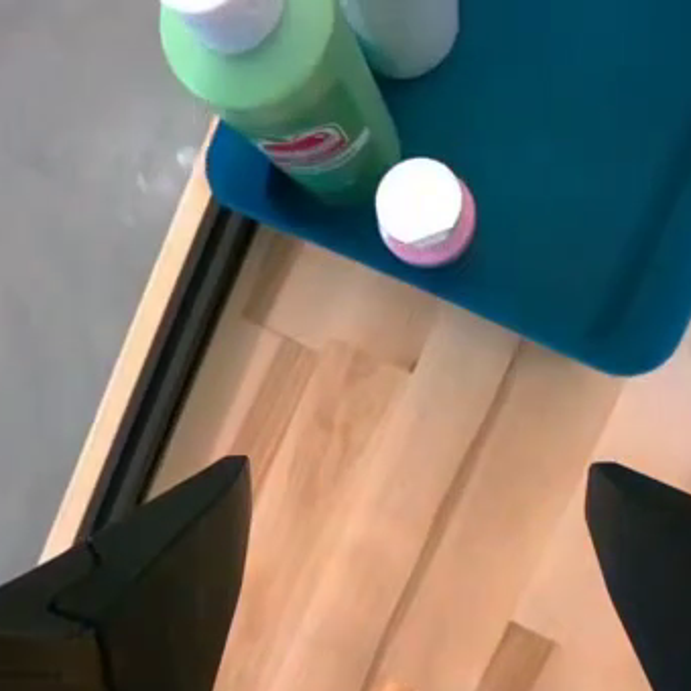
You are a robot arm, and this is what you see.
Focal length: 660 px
The green bottle @ (263, 53) — left of the gripper or not? (Y/N)
Y

How far would my fingertips travel in a straight line to get to the small pink white-capped bottle @ (425, 210)? Answer in centimeters.
11.6cm

wrist cam says up or down from the tool axis for the green bottle @ (263, 53)?
up

Along the gripper's forward direction, how far do the fingertips have left to the green bottle @ (263, 53)? Answer in centimeters.
9.0cm

